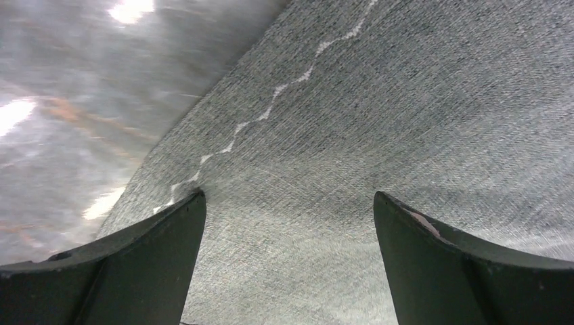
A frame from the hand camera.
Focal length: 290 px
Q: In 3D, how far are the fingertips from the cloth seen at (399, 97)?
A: About 71 mm from the cloth seen at (399, 97).
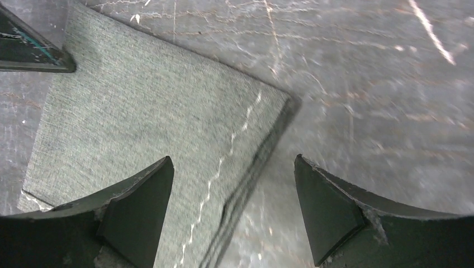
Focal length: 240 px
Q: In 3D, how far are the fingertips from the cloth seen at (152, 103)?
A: About 115 mm from the cloth seen at (152, 103).
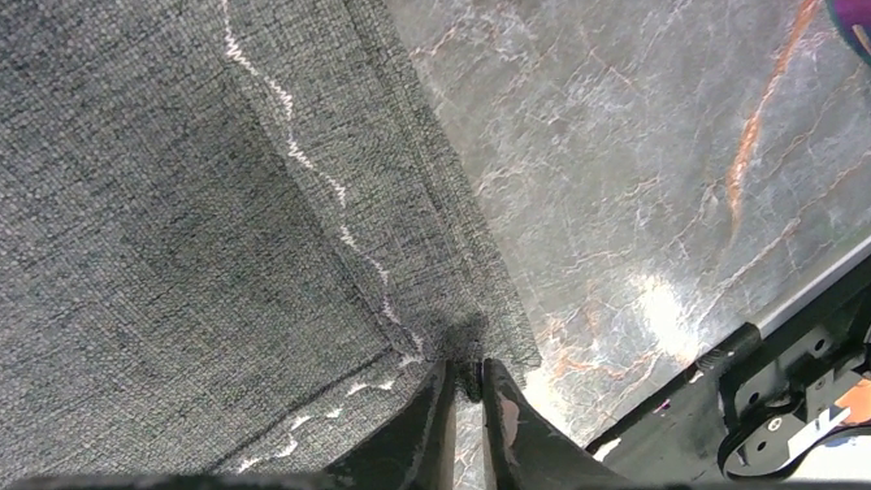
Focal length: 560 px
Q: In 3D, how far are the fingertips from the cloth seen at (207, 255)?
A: About 69 mm from the cloth seen at (207, 255).
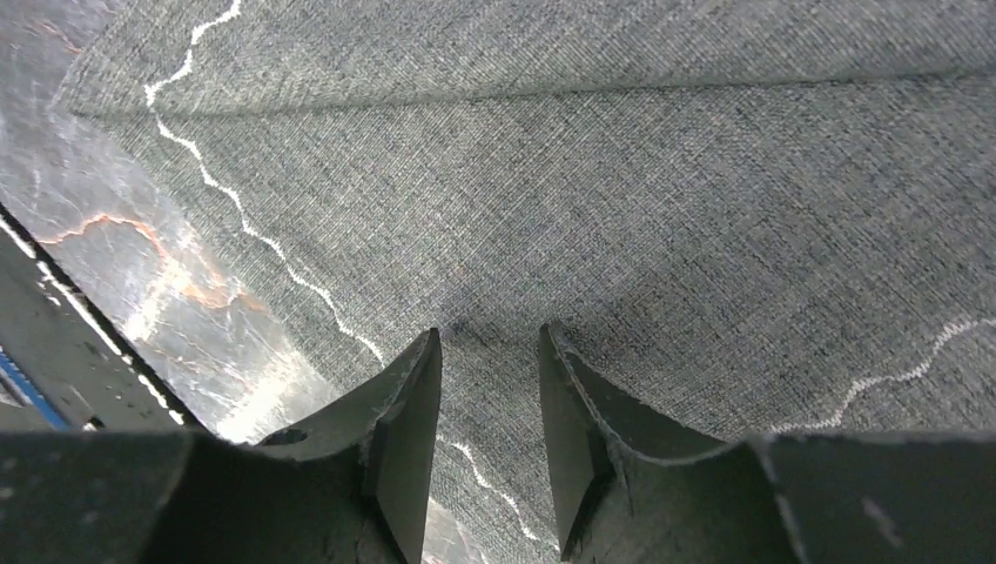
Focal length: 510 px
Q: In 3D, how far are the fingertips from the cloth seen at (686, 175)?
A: About 70 mm from the cloth seen at (686, 175).
